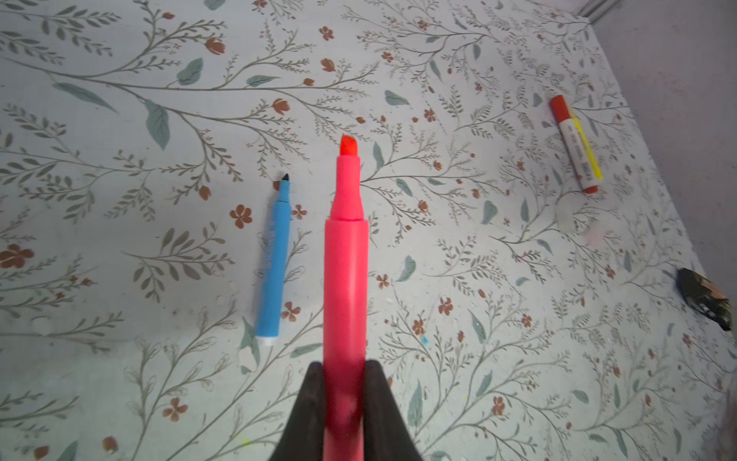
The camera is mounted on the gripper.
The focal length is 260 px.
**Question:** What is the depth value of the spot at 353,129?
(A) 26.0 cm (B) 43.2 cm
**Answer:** (A)

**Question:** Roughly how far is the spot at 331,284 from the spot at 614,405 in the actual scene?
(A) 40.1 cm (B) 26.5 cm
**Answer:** (A)

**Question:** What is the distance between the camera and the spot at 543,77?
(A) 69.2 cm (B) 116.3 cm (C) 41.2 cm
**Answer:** (C)

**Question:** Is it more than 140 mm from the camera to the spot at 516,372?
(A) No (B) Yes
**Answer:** (B)

